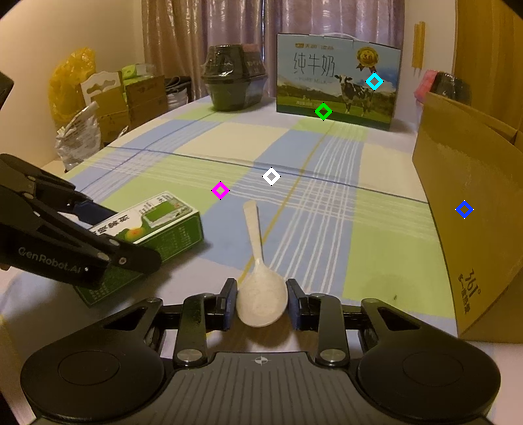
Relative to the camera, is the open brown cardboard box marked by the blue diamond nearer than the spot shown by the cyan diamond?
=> Yes
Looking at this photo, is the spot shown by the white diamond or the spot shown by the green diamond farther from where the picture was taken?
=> spot shown by the green diamond
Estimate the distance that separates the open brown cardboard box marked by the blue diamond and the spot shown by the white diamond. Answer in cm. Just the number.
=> 22.5
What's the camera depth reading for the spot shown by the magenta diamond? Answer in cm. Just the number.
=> 28.2
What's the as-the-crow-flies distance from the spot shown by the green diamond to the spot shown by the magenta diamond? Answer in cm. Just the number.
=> 36.3
